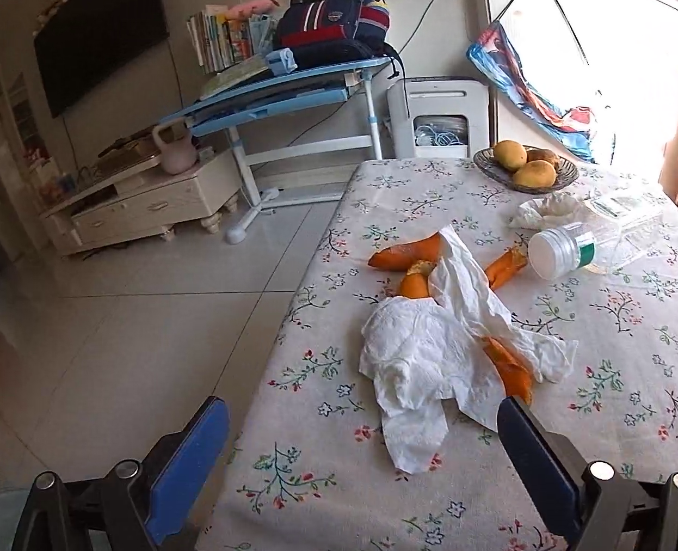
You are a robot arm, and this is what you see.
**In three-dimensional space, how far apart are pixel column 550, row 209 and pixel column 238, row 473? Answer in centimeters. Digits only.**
35.6

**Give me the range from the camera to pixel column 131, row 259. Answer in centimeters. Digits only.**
149.7

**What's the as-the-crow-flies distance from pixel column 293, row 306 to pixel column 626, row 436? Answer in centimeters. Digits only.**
26.9

